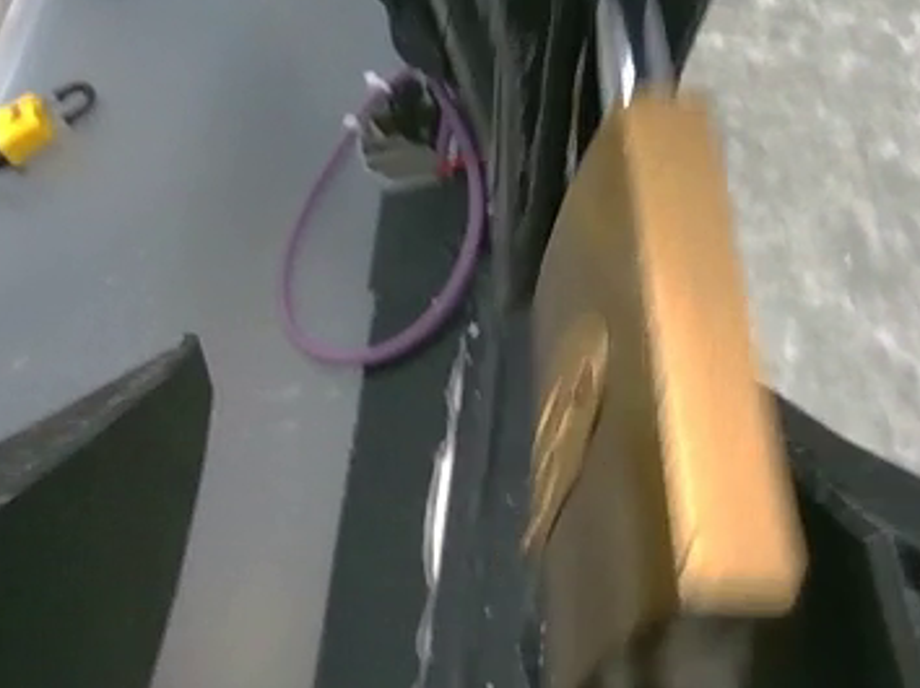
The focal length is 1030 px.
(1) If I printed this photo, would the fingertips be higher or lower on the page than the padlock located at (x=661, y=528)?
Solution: higher
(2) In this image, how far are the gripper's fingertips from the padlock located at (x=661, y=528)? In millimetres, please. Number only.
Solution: 74
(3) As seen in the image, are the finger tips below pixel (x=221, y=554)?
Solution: no
